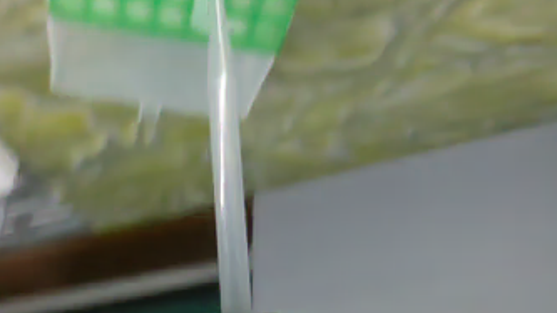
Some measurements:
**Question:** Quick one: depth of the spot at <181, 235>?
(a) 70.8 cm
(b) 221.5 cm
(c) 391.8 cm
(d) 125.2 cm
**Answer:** d

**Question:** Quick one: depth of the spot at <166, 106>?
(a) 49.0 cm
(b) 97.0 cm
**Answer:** a

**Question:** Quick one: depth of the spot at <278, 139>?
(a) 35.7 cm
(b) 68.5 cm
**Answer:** b

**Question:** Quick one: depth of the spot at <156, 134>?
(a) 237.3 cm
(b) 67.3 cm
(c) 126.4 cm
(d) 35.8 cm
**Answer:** b

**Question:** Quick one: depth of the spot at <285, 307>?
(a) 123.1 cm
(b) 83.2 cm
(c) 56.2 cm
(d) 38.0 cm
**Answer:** b

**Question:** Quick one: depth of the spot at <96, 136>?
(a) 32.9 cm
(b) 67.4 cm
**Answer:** b

